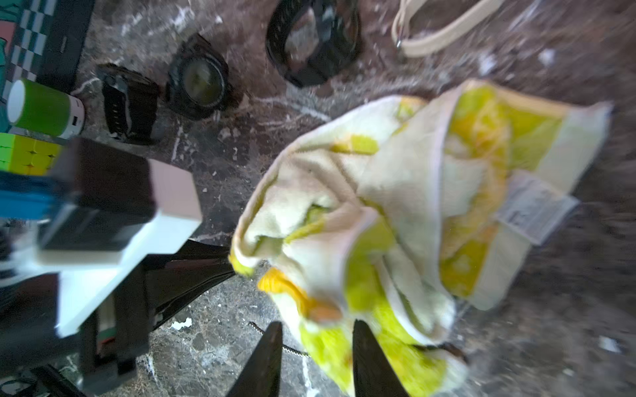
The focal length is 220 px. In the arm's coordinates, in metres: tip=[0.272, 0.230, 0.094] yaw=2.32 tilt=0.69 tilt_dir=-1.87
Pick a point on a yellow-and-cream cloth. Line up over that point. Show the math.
Yellow-and-cream cloth: at (422, 250)
Where the gripper would land: (356, 288)
Error right in the image ≈ 0.045 m
Error up in the image ≈ 0.031 m
Image right, in the arm's axes = (cos(yaw), sin(yaw)) = (cos(2.32), sin(2.32)) = (-0.681, 0.732)
Image up, in the arm's axes = (-sin(yaw), cos(yaw)) = (-0.732, -0.681)
Move = error right × image right + error up × image up = 0.045 × (-0.681, 0.732) + 0.031 × (-0.732, -0.681) = (-0.053, 0.012) m
Target = tip + move = (0.272, 0.230) + (-0.053, 0.012) = (0.219, 0.242) m
Distance to move = √((-0.053)² + 0.012²) = 0.054 m
Lined up before moving (within 0.02 m)? 0.054 ≥ 0.02, so no
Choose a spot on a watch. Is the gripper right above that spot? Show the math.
Watch: at (336, 15)
Where the gripper would land: (356, 288)
Error right in the image ≈ 0.000 m
Error up in the image ≈ 0.171 m
Image right, in the arm's axes = (cos(yaw), sin(yaw)) = (cos(2.32), sin(2.32)) = (-0.681, 0.732)
Image up, in the arm's axes = (-sin(yaw), cos(yaw)) = (-0.732, -0.681)
Move = error right × image right + error up × image up = 0.000 × (-0.681, 0.732) + 0.171 × (-0.732, -0.681) = (-0.125, -0.116) m
Target = tip + move = (0.272, 0.230) + (-0.125, -0.116) = (0.147, 0.114) m
Distance to move = √((-0.125)² + (-0.116)²) = 0.171 m
Lined up (within 0.02 m)? 0.171 ≥ 0.02, so no
